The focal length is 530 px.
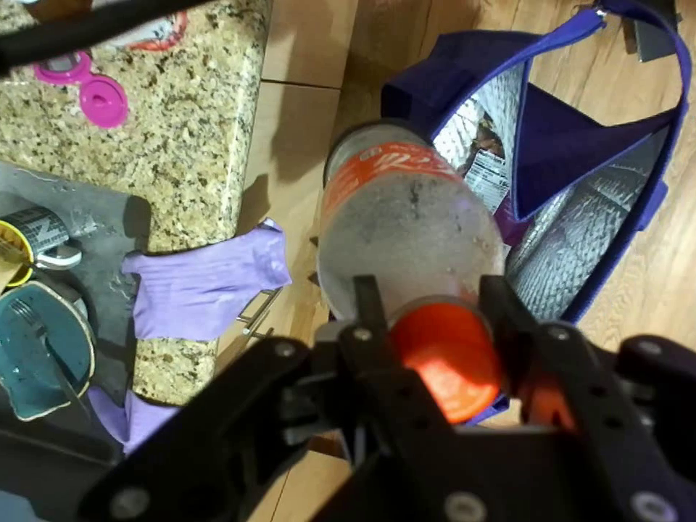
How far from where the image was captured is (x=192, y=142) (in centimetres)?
55.4

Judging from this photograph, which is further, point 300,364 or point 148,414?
point 148,414

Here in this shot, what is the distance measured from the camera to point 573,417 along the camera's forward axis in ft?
0.308

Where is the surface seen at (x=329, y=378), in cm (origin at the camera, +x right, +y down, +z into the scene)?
(-0.4, 2.6, 11.8)

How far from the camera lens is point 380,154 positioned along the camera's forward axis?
22.1 cm

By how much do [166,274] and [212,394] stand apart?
51.5cm

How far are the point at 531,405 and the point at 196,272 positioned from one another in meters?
0.506

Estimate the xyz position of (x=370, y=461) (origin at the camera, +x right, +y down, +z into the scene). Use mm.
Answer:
(4, 34, 89)

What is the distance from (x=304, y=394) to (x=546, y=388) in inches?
2.07

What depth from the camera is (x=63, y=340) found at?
29.88 inches

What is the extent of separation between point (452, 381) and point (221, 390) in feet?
0.208

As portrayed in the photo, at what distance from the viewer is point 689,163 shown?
1311 mm

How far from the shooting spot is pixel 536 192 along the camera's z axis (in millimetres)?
391

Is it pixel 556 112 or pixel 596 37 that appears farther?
pixel 596 37

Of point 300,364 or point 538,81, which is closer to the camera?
point 300,364

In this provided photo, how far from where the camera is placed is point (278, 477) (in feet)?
0.378

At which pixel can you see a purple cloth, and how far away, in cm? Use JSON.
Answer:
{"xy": [206, 283], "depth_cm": 59.4}

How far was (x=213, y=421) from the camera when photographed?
3.75 inches

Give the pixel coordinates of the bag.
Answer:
(549,155)
